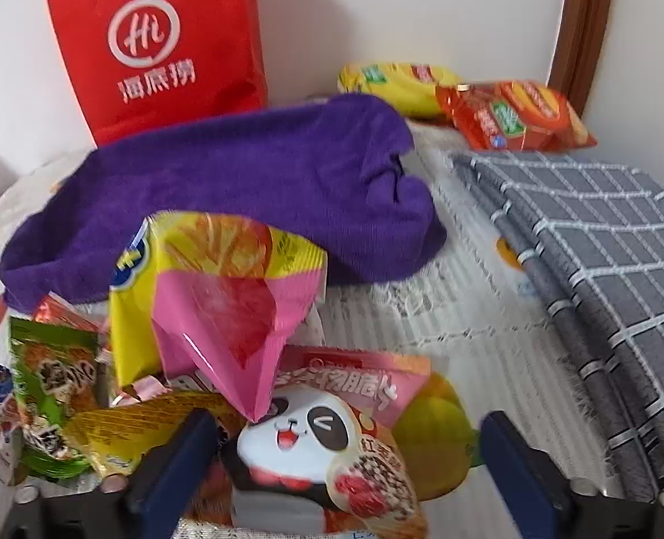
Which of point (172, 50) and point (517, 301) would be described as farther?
point (172, 50)

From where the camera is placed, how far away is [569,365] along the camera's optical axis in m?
0.157

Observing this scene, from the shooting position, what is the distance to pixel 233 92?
13.84 inches

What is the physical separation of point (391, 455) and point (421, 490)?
1.92 inches

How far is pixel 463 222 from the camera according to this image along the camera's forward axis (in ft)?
0.792

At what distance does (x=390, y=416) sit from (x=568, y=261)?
0.140 metres

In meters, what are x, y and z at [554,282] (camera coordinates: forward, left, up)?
(0.180, -0.134, -0.004)

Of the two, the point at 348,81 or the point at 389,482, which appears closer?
the point at 389,482

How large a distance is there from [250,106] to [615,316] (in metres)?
0.400

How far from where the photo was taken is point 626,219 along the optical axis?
21.9 centimetres

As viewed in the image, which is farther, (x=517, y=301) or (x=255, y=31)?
(x=255, y=31)

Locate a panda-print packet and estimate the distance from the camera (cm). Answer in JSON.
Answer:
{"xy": [324, 458], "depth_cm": 8.5}

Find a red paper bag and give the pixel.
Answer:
[160, 34]

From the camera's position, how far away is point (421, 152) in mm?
320

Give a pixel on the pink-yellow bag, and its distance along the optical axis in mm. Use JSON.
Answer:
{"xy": [222, 294], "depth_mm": 114}

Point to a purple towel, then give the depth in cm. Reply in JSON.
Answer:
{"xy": [239, 187], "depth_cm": 28.1}

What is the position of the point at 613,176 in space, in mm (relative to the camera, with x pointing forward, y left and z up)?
(260, -283, 108)

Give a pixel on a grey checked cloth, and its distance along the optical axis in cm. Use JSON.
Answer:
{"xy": [634, 271], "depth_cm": 17.0}

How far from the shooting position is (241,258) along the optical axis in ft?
0.432

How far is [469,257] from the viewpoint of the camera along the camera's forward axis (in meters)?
0.216

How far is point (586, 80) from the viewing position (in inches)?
15.42

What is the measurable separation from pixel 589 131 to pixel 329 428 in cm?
61.9
